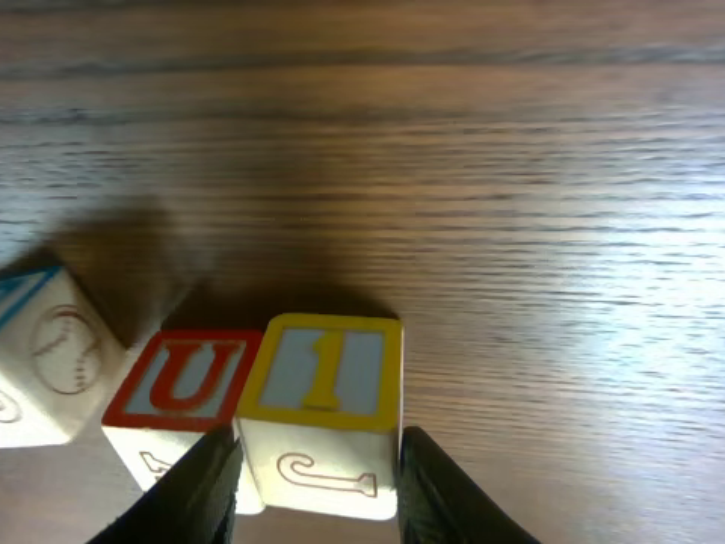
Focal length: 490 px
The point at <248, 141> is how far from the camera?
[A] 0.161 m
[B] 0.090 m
[B]
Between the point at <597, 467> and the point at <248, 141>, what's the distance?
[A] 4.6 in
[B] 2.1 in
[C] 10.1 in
[A]
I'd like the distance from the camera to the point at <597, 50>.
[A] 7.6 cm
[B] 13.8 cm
[A]
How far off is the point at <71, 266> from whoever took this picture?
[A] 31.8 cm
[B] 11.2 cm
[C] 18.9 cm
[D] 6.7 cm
[B]
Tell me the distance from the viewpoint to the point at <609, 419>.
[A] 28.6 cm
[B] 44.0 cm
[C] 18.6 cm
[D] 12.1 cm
[D]
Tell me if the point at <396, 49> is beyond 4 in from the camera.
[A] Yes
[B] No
[B]
